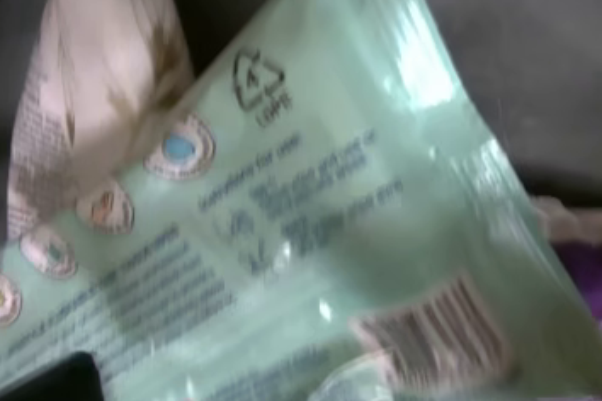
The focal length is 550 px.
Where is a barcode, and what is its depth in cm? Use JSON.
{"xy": [439, 340], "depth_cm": 9.0}
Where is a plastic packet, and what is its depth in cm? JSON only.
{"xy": [303, 281], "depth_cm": 9.5}
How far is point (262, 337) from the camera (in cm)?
10.0
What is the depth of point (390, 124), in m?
0.09
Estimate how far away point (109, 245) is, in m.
0.10
